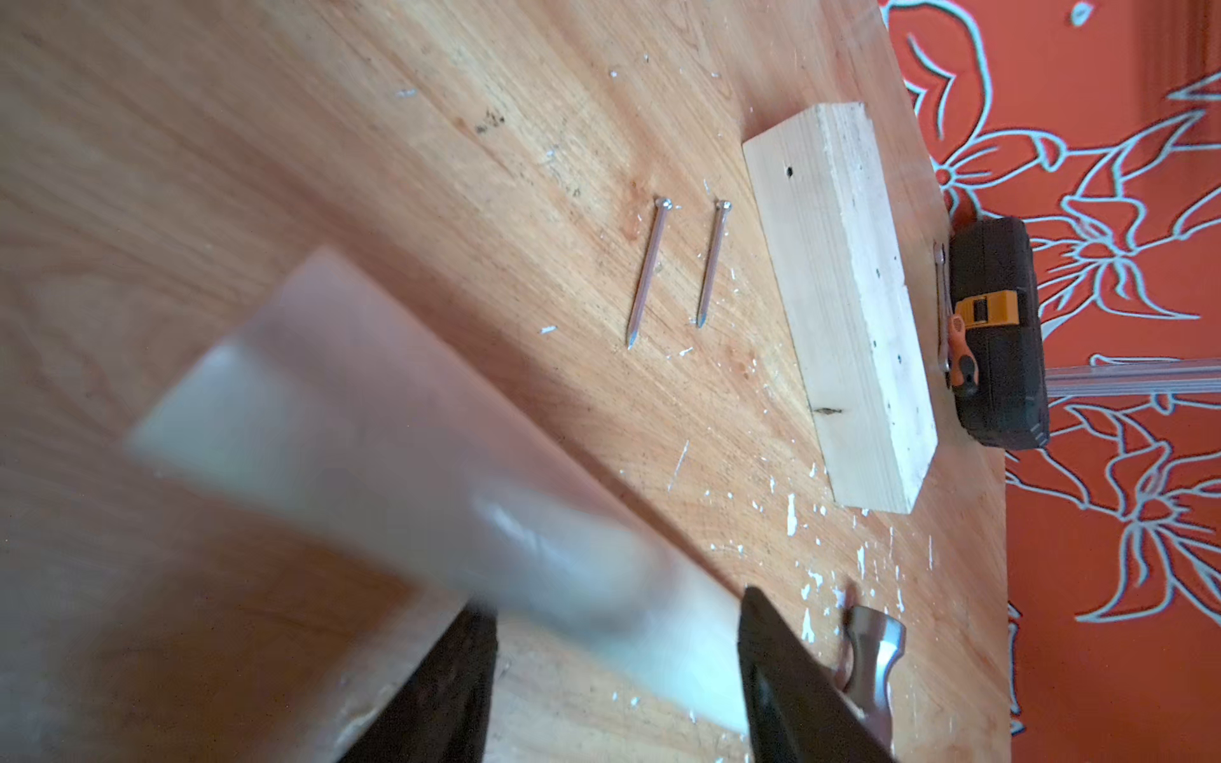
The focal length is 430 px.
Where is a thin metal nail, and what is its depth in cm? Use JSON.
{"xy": [722, 205], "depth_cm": 19.8}
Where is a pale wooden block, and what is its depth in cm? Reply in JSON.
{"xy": [816, 165], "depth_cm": 20.2}
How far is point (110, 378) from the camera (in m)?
0.074
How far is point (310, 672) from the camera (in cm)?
8.8
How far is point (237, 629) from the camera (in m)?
0.081
